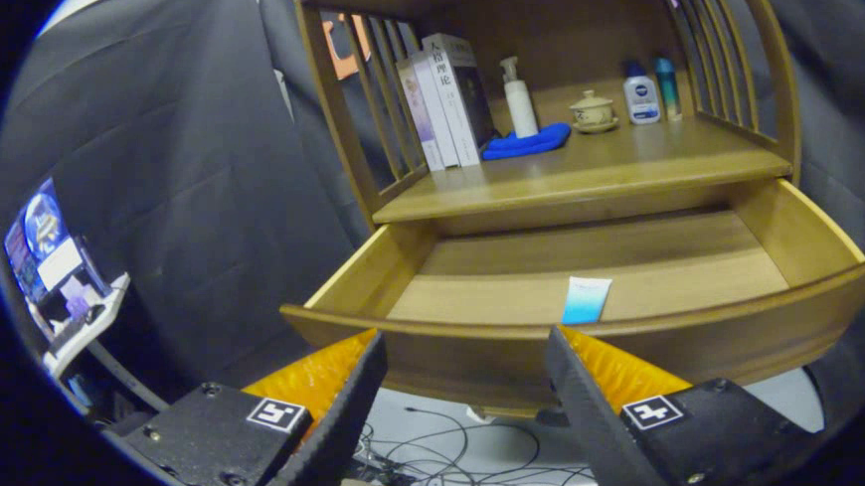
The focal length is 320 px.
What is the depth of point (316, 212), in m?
1.171
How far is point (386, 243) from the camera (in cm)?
40.5
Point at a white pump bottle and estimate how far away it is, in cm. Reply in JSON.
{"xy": [519, 97], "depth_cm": 56.5}
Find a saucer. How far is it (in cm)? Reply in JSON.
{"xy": [594, 111], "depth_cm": 51.1}
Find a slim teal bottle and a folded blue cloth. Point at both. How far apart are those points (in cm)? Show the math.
Slim teal bottle: pixel (668, 88), depth ≈ 48.0 cm
Folded blue cloth: pixel (526, 141), depth ≈ 52.0 cm
Gap in the image plane ≈ 31.1 cm
Depth gap = 52.0 − 48.0 = 4.0 cm
Total distance = √(gap in the image plane² + depth gap²) = √(31.1² + 4.0²) = 31.4 cm
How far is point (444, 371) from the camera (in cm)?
18.7
